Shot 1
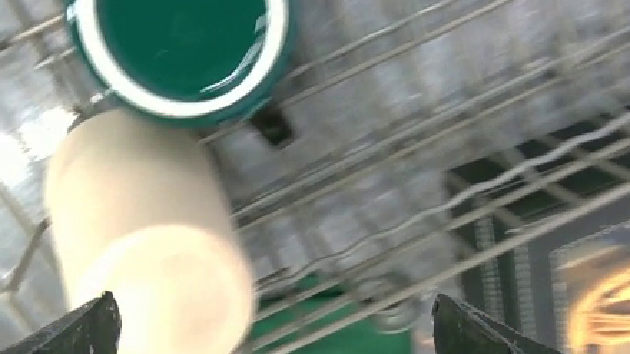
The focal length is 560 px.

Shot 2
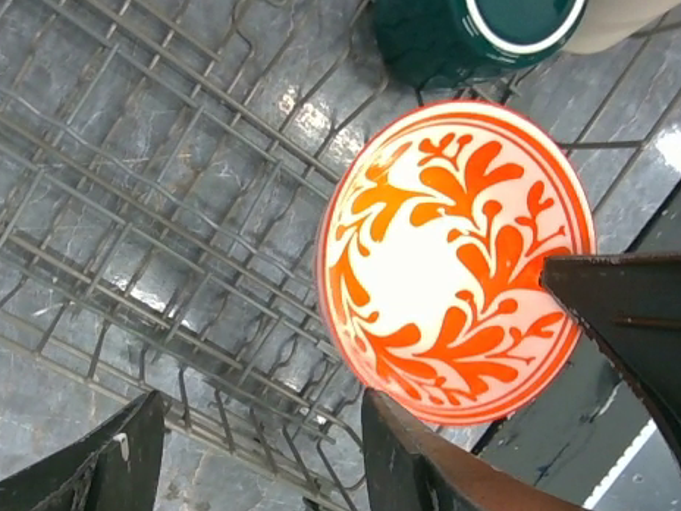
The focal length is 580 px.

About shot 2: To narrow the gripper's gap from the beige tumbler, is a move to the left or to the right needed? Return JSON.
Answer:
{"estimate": "right"}
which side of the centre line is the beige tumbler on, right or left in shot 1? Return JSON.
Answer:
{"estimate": "left"}
